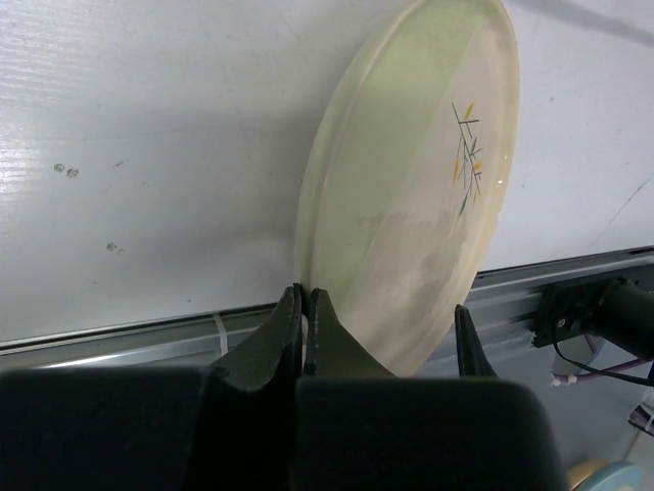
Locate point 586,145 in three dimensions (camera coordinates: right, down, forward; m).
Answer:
(0.216, -0.085, 0.328)

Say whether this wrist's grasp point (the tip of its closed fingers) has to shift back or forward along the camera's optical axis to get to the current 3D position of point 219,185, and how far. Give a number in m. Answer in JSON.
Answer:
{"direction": "forward", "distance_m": 0.059}

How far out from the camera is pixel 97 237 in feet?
0.629

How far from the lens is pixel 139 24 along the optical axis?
0.546 ft

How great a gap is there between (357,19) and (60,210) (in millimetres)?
172

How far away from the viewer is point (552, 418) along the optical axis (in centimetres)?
49.8

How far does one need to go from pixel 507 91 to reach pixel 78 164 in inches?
9.27

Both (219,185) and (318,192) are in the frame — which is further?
(219,185)

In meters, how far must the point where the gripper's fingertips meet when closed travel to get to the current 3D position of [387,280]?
0.080

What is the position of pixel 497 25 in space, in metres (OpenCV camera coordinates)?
(0.090, -0.117, 0.208)

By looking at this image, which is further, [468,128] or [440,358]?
[440,358]

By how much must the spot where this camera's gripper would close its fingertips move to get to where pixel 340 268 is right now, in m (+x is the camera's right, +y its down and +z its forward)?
(0.013, -0.008, 0.035)

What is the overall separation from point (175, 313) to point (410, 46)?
184 mm

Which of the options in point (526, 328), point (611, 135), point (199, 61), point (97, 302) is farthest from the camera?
point (526, 328)

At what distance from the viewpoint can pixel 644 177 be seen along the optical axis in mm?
387

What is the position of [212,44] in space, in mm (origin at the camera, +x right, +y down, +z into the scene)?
(-52, -93, 181)

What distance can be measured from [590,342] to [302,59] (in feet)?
1.511

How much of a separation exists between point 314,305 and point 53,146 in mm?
137

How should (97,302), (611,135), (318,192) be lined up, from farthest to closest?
(611,135), (97,302), (318,192)

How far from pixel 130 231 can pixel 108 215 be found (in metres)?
0.013

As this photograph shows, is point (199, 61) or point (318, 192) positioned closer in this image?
point (318, 192)

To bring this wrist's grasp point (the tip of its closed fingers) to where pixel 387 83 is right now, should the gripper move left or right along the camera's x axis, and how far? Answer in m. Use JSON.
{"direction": "right", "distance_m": 0.034}

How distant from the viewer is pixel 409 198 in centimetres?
21.4

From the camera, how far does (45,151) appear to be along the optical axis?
0.169m

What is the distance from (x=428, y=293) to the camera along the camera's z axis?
256 mm

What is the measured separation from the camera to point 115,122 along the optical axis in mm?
176

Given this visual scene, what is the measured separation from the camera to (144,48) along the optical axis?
17.1cm
